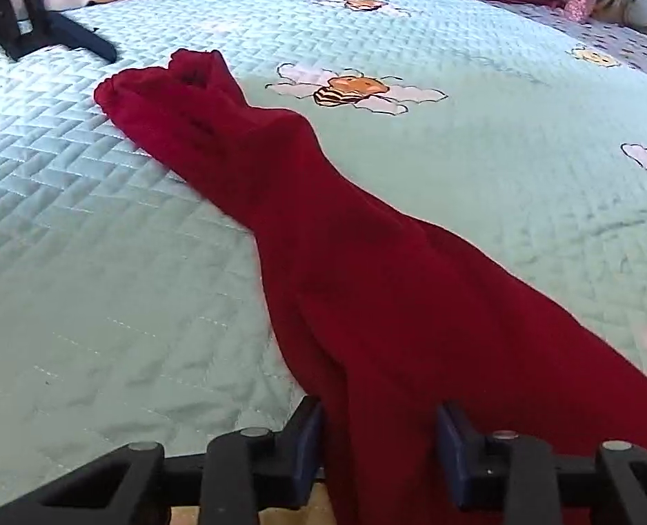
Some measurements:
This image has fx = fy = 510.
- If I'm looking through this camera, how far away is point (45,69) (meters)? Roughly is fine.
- around 0.39m
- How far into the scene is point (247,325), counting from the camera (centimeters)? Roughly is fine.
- around 18cm
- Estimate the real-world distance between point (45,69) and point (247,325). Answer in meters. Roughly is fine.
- around 0.37m
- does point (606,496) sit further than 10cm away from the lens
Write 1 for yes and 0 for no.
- 0
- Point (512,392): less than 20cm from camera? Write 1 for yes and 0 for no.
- 1
